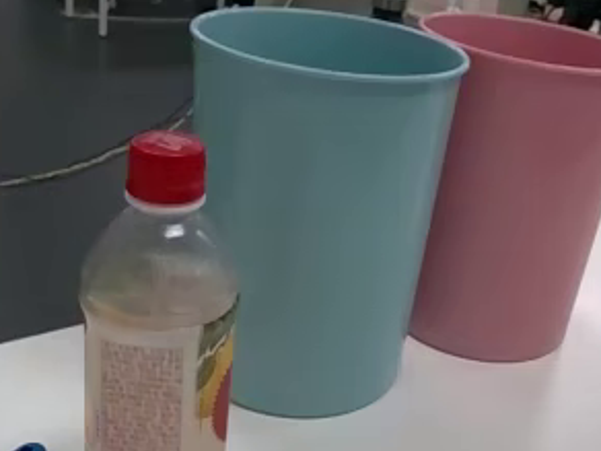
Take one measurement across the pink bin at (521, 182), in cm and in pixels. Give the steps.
Actual size: about 26.7 cm
Edges: (522, 361), (536, 19)
Size in pixels = sqrt((536 - 522)^2 + (361 - 19)^2) = 342 px
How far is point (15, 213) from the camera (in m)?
2.50
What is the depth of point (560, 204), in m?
0.54
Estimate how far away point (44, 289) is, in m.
2.12
